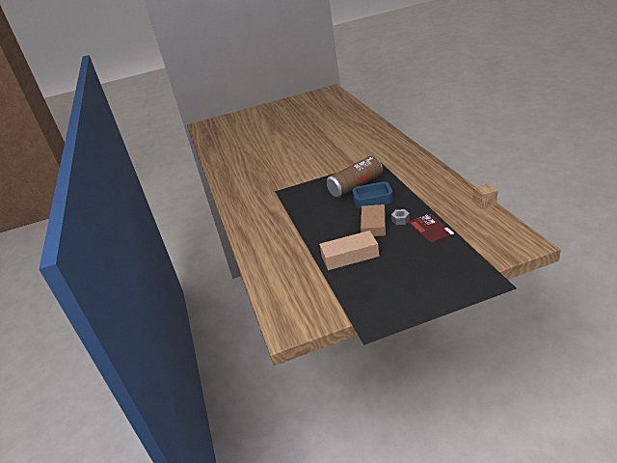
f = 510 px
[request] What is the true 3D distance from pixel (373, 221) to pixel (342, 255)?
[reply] 12 centimetres
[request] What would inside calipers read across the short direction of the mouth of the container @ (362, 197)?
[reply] 5 centimetres
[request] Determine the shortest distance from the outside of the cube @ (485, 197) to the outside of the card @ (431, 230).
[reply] 9 centimetres
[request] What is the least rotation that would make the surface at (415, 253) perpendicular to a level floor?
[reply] 90 deg
